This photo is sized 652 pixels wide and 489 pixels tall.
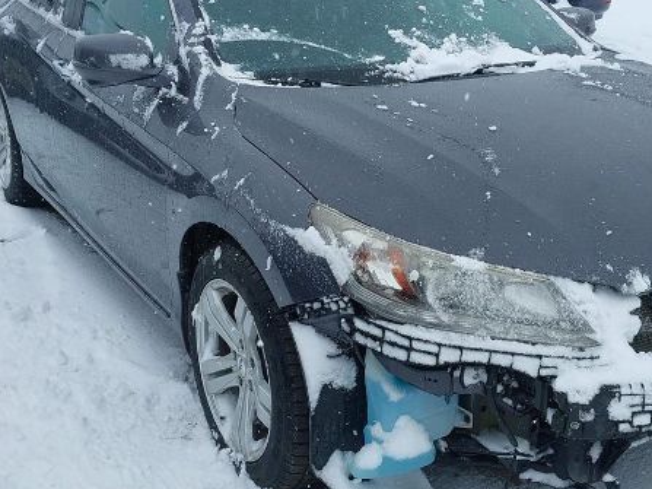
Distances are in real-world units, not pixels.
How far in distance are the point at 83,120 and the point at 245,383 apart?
151 cm

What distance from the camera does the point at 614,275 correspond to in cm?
238

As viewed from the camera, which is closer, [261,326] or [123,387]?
[261,326]

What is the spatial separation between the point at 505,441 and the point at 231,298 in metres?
0.92

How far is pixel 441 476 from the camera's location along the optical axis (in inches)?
119

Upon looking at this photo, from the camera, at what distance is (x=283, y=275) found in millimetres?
2596

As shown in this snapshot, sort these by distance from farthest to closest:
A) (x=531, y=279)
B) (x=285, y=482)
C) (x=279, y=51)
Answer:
(x=279, y=51)
(x=285, y=482)
(x=531, y=279)

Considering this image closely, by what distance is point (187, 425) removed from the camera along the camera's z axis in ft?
11.0

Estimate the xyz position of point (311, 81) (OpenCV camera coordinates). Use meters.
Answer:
(-0.05, -0.53, 3.20)

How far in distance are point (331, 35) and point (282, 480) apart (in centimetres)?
152

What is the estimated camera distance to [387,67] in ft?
11.0

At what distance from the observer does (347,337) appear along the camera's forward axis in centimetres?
251

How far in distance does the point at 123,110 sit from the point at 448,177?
1439 mm

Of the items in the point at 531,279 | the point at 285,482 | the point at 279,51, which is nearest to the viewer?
the point at 531,279

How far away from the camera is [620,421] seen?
2342mm

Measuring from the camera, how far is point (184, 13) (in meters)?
3.37

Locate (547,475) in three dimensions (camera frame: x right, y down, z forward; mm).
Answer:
(567, 588, 2545)

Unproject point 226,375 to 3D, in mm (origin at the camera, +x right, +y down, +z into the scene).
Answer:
(-299, 397, 3052)

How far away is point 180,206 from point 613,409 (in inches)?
57.7

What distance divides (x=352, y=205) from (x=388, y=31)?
3.90 feet

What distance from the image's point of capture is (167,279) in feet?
11.0

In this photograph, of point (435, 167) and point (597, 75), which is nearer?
point (435, 167)
